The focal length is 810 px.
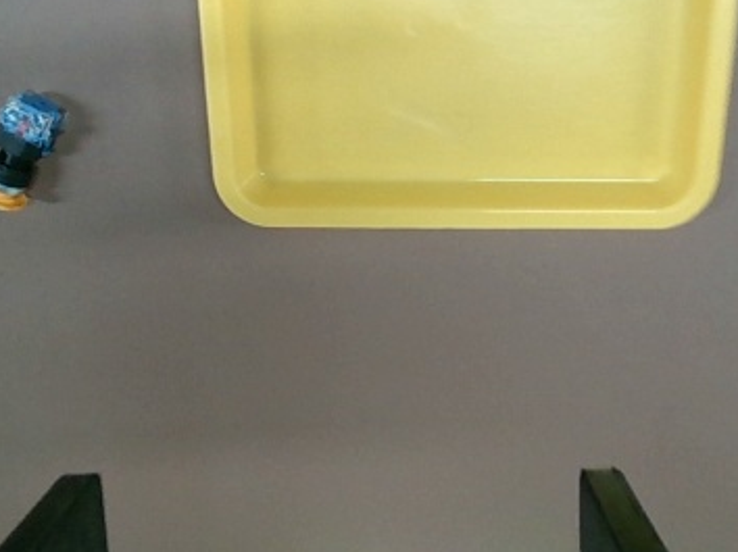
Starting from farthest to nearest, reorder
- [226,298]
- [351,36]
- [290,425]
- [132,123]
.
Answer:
[290,425]
[226,298]
[132,123]
[351,36]

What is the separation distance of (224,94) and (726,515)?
0.50 meters

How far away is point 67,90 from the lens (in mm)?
551

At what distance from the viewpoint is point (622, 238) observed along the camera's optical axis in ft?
1.84

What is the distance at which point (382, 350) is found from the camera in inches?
24.15

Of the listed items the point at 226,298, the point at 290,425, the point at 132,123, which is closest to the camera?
the point at 132,123

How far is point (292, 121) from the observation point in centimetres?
54.7

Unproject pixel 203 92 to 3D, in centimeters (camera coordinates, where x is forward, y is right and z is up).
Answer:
(54.4, -11.3, 12.5)

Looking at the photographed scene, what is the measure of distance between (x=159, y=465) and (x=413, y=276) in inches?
10.49

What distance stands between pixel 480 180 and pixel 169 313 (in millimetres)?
252

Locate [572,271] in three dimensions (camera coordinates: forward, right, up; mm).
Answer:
(574, 145, 3)

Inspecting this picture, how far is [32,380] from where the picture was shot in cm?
65.0

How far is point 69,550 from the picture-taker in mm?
140

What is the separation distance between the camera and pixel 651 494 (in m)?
0.65

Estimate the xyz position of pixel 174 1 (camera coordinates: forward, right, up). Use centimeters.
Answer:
(51.9, -12.8, 18.1)

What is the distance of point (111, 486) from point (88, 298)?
169 mm

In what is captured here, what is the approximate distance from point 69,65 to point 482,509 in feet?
1.51

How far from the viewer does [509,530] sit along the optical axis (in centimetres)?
67.1

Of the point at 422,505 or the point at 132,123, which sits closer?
the point at 132,123

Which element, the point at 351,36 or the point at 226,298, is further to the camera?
the point at 226,298

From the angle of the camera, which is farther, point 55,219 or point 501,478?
point 501,478

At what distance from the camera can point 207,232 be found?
0.59m

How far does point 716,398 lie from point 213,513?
409 mm
